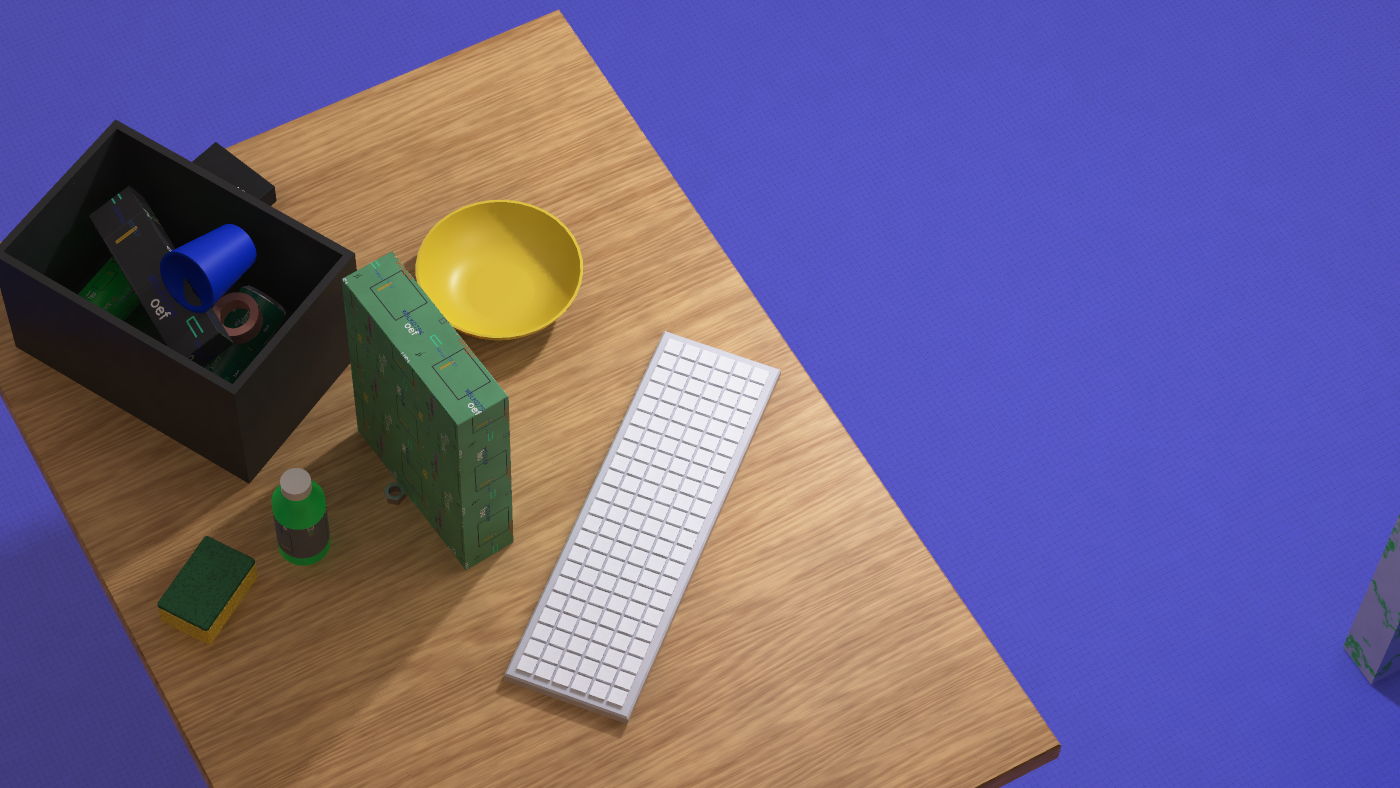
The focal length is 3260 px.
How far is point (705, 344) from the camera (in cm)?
340.7
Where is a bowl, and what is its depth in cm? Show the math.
Position in the image: (500, 269)
Edges: (456, 210), (548, 325)
Span in the image = sqrt((548 - 456)^2 + (325 - 210)^2) = 147 px
Physical span ≈ 16.3 cm
Depth = focal length * physical span / span in the image = 3260 * 16.3 / 147 = 361.5 cm
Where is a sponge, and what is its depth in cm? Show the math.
Position in the image: (207, 590)
Edges: (179, 629), (235, 550)
Span in the image = sqrt((235 - 179)^2 + (629 - 550)^2) = 97 px
Physical span ≈ 9.6 cm
Depth = focal length * physical span / span in the image = 3260 * 9.6 / 97 = 322.6 cm
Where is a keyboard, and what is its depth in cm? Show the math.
Position in the image: (643, 528)
Edges: (585, 500), (702, 551)
Span in the image = sqrt((702 - 585)^2 + (551 - 500)^2) = 128 px
Physical span ≈ 13.0 cm
Depth = focal length * physical span / span in the image = 3260 * 13.0 / 128 = 331.1 cm
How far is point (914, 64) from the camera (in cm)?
476.8
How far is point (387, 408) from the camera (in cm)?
319.7
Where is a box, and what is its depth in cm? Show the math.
Position in the image: (430, 410)
Edges: (343, 296), (512, 517)
Span in the image = sqrt((512 - 343)^2 + (517 - 296)^2) = 278 px
Physical span ≈ 28.0 cm
Depth = focal length * physical span / span in the image = 3260 * 28.0 / 278 = 328.3 cm
